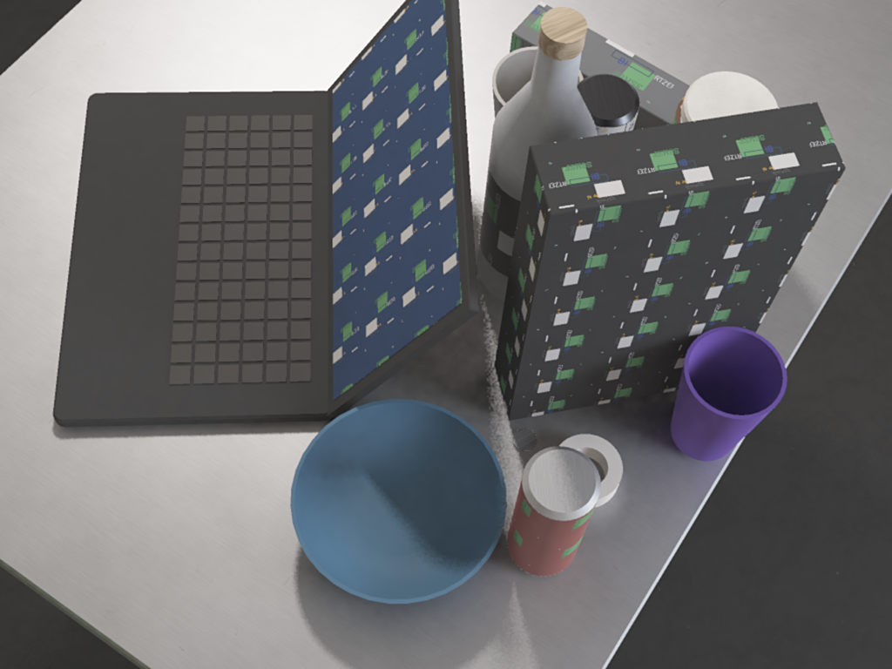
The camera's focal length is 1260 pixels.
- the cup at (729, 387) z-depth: 98.6 centimetres.
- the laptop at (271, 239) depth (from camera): 106.0 centimetres.
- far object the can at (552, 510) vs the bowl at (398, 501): The bowl.
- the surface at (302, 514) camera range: 93.0 centimetres.
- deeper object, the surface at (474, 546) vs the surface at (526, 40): The surface at (526, 40).
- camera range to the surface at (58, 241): 106.6 centimetres.
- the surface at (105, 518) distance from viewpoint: 95.4 centimetres.
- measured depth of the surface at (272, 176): 109.0 centimetres.
